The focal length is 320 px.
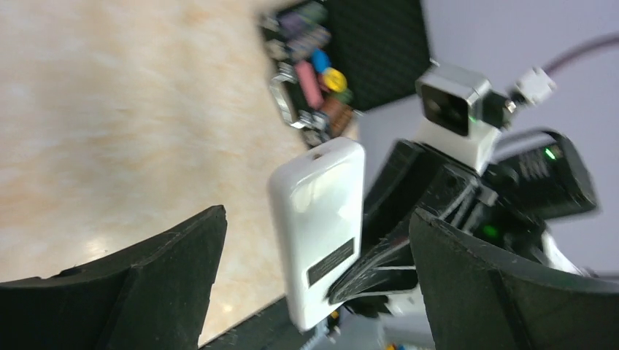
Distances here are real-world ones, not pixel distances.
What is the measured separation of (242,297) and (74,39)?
0.391m

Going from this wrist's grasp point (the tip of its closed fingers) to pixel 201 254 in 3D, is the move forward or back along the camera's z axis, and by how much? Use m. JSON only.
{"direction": "back", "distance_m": 0.030}

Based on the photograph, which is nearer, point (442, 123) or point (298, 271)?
point (298, 271)

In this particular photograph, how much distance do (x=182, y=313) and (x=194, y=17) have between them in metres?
0.451

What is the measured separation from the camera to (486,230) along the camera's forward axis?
0.272 metres

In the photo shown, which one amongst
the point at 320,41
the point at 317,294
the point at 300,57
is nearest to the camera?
the point at 317,294

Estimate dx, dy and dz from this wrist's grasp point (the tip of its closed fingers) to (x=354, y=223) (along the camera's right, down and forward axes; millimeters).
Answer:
(23, 9, 37)

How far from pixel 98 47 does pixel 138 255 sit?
342 mm

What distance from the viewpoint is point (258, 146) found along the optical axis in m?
0.540

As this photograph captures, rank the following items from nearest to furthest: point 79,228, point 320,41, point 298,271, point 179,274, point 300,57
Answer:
point 179,274
point 298,271
point 79,228
point 300,57
point 320,41

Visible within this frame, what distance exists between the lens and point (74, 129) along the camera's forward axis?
1.010 feet

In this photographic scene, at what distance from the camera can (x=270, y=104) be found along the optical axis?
0.576 meters

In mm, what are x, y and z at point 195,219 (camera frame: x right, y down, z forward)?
(-47, 18, 124)

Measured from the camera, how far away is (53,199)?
0.291 meters

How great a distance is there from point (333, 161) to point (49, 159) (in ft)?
0.953

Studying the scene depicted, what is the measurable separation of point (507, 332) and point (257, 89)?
20.85 inches

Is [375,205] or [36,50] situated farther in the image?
[36,50]

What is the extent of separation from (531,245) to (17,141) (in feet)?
1.493

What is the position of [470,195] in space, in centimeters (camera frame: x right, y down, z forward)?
(10.6, 1.4, 21.4)

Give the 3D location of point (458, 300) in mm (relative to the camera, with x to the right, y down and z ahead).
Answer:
(44, 39, 96)

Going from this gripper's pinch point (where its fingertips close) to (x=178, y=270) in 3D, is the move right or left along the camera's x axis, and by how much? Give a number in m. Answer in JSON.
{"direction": "left", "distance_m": 0.043}

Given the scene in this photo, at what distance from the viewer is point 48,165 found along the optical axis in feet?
0.947

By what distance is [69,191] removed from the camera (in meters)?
0.301

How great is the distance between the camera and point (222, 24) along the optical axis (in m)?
0.486

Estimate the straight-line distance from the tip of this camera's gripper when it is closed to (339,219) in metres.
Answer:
0.030

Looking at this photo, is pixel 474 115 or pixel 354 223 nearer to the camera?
pixel 354 223

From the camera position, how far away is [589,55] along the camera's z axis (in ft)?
2.252
